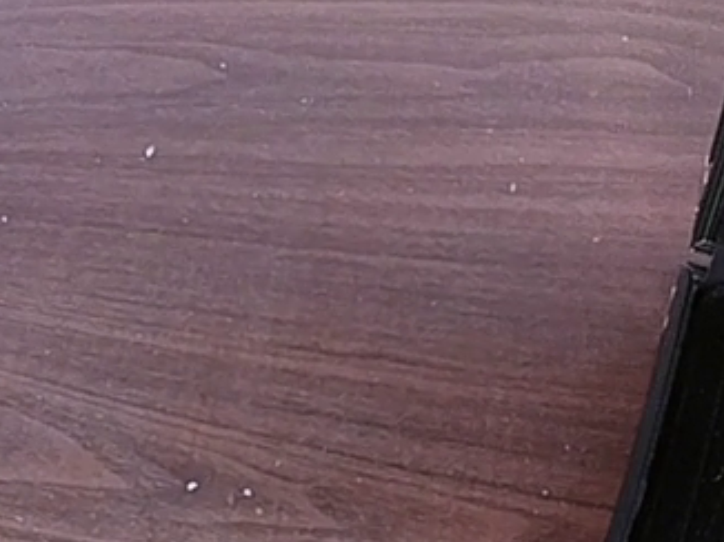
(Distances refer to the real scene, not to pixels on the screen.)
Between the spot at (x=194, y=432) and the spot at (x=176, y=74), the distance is 17.3 centimeters.
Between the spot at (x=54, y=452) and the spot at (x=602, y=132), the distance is 25.0 centimeters.
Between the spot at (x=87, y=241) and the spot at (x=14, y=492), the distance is 11.1 centimeters.
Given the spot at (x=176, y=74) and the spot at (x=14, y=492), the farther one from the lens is the spot at (x=176, y=74).
